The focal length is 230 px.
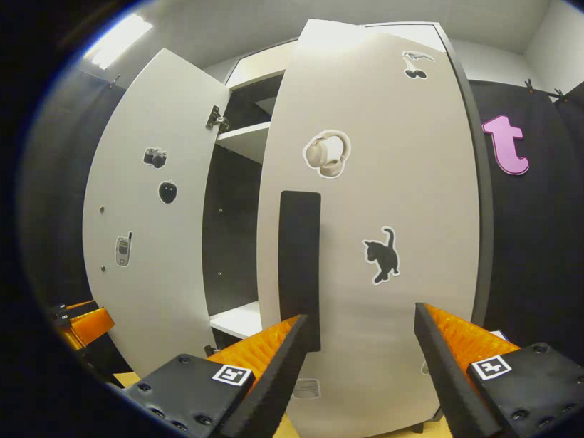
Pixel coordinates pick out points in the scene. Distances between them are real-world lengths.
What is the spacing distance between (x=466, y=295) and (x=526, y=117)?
3.282ft

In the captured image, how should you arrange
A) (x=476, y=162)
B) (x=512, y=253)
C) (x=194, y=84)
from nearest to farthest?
(x=476, y=162), (x=194, y=84), (x=512, y=253)

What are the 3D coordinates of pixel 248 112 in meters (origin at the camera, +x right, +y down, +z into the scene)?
(-0.139, -0.322, 0.560)

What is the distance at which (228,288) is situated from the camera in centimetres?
55.0

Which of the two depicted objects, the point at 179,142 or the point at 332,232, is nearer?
the point at 332,232

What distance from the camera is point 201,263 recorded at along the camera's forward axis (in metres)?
0.467

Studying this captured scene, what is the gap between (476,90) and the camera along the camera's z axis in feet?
1.942

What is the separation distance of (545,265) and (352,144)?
2.908ft

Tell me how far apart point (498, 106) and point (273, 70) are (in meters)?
0.908

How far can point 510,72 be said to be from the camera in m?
0.524

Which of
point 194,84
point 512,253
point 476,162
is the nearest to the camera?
point 476,162

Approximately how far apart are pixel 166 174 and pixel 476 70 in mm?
1397

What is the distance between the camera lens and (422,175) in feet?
0.762

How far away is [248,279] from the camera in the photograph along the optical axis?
624 mm

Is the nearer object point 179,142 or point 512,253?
point 179,142

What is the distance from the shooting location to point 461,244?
0.683ft

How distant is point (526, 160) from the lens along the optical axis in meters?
0.480

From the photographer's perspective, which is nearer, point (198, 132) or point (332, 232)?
point (332, 232)

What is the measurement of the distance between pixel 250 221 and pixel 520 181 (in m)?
0.949

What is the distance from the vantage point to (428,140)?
23.2 cm

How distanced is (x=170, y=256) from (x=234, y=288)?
0.231 metres

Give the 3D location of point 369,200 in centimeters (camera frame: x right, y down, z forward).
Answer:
(8.9, -2.4, 25.0)

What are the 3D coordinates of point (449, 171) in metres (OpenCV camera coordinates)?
(0.186, -0.066, 0.220)
